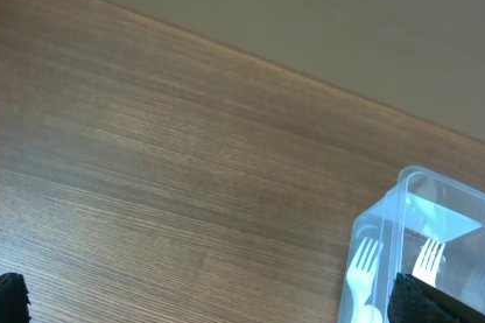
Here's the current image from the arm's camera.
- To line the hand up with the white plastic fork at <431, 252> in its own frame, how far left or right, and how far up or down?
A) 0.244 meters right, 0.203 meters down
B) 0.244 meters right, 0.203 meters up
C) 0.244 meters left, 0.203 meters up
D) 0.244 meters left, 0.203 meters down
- A
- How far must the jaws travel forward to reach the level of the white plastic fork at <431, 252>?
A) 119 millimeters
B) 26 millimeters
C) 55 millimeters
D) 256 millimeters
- D
